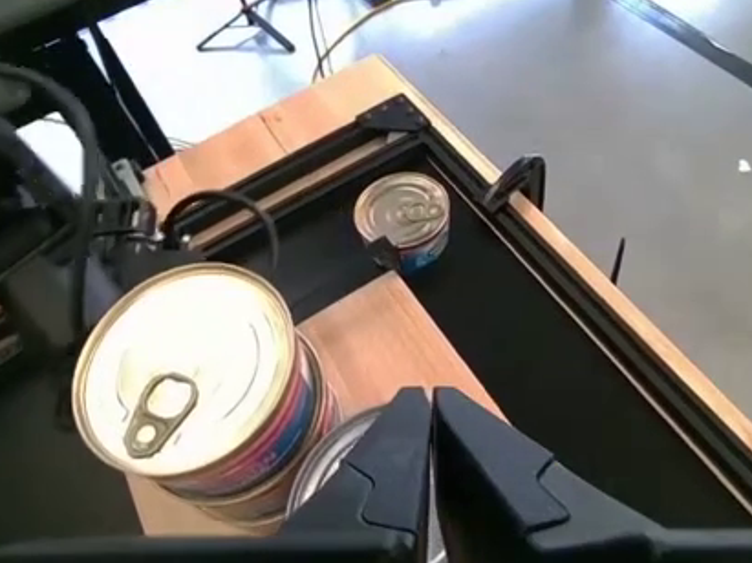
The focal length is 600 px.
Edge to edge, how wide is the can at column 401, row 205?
The span of the can at column 401, row 205 from edge to edge is 0.091 m.
